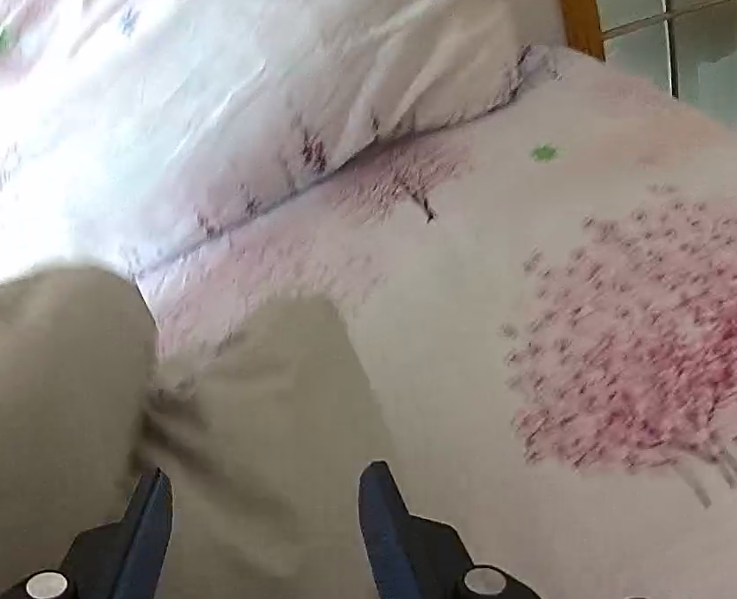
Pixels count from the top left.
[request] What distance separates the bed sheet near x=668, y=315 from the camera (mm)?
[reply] 262
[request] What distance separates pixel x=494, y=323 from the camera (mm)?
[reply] 298
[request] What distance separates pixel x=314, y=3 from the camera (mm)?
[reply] 345
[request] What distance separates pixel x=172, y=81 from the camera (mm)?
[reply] 346
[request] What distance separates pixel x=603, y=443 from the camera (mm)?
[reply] 225
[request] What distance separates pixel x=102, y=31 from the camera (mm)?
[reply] 329
